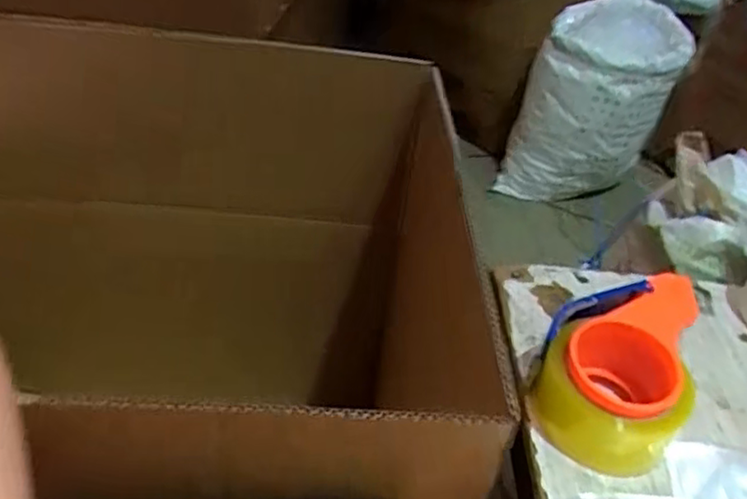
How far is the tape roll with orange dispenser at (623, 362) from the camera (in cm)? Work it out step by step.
Endpoints: (647, 276), (646, 473)
Real size ≈ 14.8 cm
Apparent size = √((647 - 646)² + (473 - 276)²) = 197 px
Focal length ≈ 660 px
Depth = focal length × real size / apparent size = 660 × 14.8 / 197 = 49.6 cm
